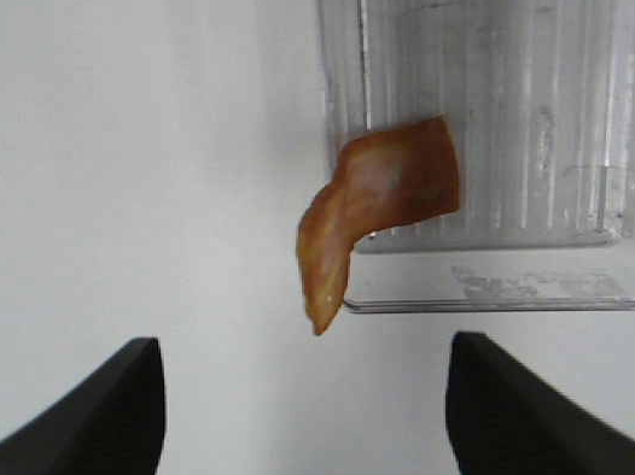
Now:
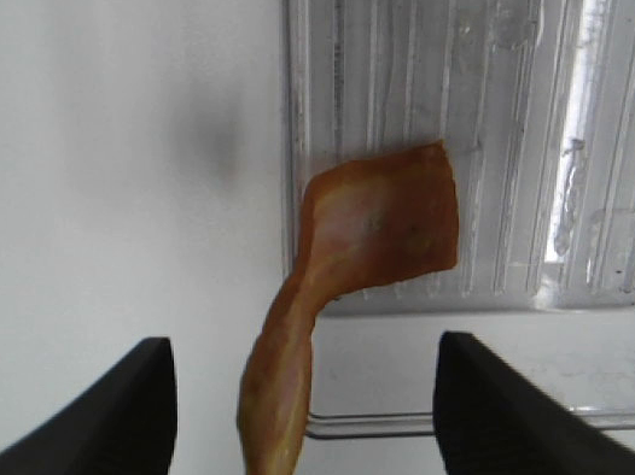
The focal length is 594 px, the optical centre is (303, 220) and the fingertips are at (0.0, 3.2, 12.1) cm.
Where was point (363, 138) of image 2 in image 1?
[385, 116]
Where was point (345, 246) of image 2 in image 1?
[375, 195]
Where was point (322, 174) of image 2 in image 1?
[355, 140]
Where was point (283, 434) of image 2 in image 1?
[326, 281]
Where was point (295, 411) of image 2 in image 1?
[335, 274]
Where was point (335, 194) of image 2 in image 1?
[365, 156]
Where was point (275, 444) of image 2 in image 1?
[321, 284]
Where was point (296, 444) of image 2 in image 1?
[337, 298]
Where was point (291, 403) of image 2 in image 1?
[332, 265]
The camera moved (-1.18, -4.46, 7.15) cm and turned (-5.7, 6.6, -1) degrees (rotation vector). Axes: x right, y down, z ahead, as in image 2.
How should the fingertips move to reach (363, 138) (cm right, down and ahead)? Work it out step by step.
In image 1: (385, 116)
Lens distortion: small
Without the rotation = (385, 116) rotated by (5.7, -6.6, 1) degrees = (319, 56)
Parallax in y = 56 - 138 = -82 px
Pixels from centre = 56 - 220 = -164 px
Depth = (focal length * move down - pixels from centre * move ahead) / parallax = (594 * (-4.46) - (-164) * 7.15) / (-82) = (-2649.24 - (-1172.6)) / (-82) = -1476.64 / (-82) = 18.0 cm
Right of the camera = (x - centre x) * depth / focal length = (363 - 303) * 18.0 / 594 = 1.8 cm
Down from the camera = (y - centre y) * depth / focal length = (138 - 220) * 18.0 / 594 = -2.5 cm
From the fingertips = (right, down, depth) - fingertips = (1.8, -2.5, 18.0) - (0.0, 3.2, 12.1) = (1.8, -5.7, 5.9) cm
Between the fingers? no
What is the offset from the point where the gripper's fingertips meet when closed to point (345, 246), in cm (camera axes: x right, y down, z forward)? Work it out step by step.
In image 1: (375, 195)
Lens distortion: small
Without the rotation = (375, 195) rotated by (5.7, -6.6, 1) degrees = (307, 136)
Parallax in y = 136 - 246 = -110 px
Pixels from centre = 136 - 220 = -84 px
Depth = (focal length * move down - pixels from centre * move ahead) / parallax = (594 * (-4.46) - (-84) * 7.15) / (-110) = (-2649.24 - (-600.6)) / (-110) = -2048.64 / (-110) = 18.6 cm
Right of the camera = (x - centre x) * depth / focal length = (345 - 303) * 18.6 / 594 = 1.3 cm
Down from the camera = (y - centre y) * depth / focal length = (246 - 220) * 18.6 / 594 = 0.8 cm
From the fingertips = (right, down, depth) - fingertips = (1.3, 0.8, 18.6) - (0.0, 3.2, 12.1) = (1.3, -2.4, 6.5) cm
Between the fingers? no
